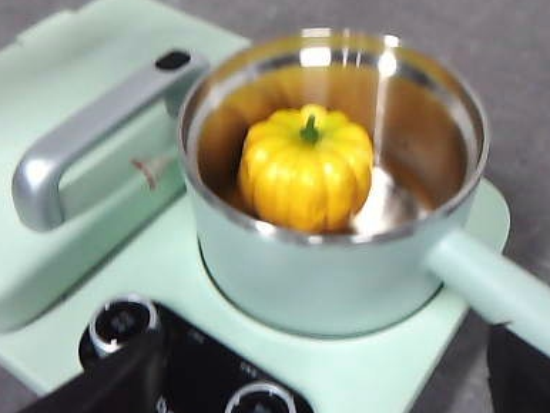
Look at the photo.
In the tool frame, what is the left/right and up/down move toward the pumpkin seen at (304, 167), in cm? left 1.0 centimeters; down 4.1 centimeters
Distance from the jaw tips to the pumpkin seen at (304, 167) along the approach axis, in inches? 9.1 inches
